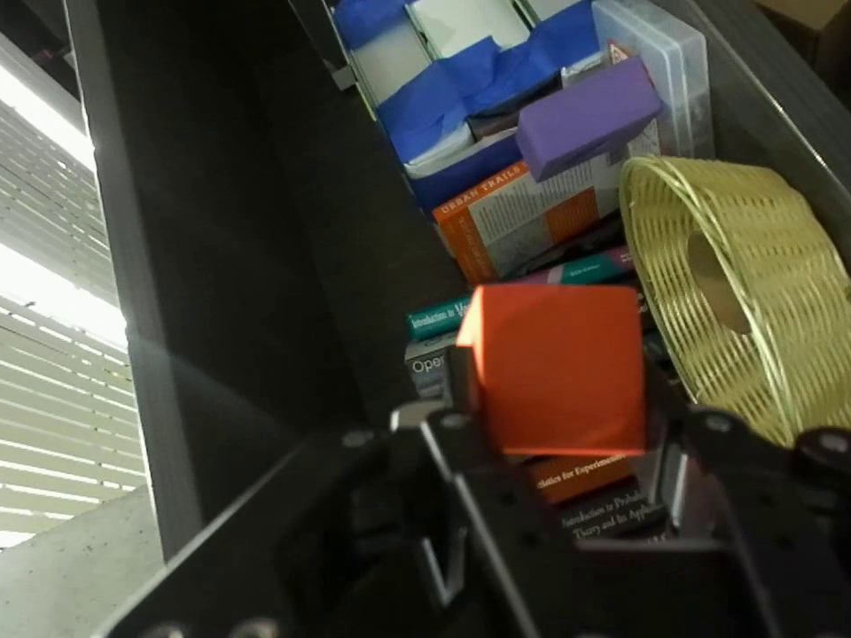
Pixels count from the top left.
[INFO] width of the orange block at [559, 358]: 1.6 in
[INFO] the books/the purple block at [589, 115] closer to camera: The purple block
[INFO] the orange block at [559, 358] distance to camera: 5.8 in
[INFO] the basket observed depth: 12.2 in
